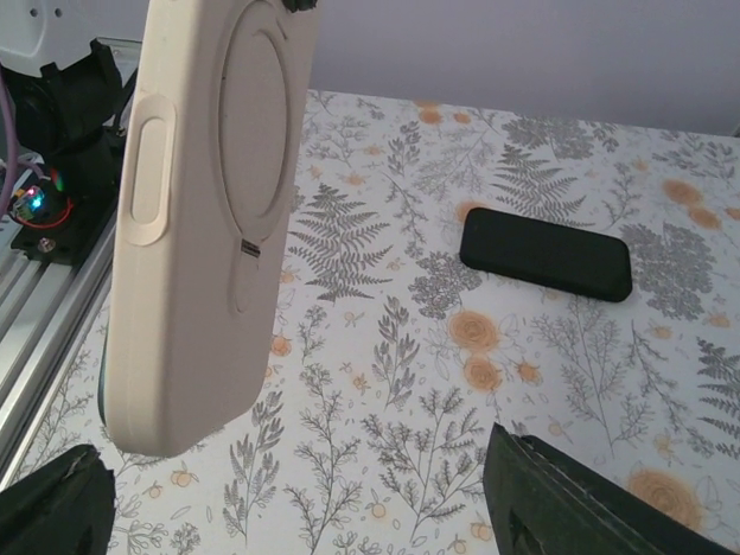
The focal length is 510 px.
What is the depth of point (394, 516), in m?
0.336
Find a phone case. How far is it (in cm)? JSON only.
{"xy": [228, 48], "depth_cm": 10.0}
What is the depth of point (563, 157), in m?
0.583
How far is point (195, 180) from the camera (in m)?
0.094
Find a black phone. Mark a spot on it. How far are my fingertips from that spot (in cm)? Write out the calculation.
Where the fingertips would meet: pixel (308, 470), depth ≈ 9.5 cm
Black phone: pixel (546, 254), depth ≈ 47.0 cm
Forward = object depth - fingertip depth = 47.0 - 9.5 = 37.5 cm
Right of the fingertips ≈ 22.7 cm
Down from the fingertips ≈ -6.6 cm
Straight-line distance = √(forward² + right² + down²) = √(37.5² + 22.7² + (-6.6)²) = 44.3 cm
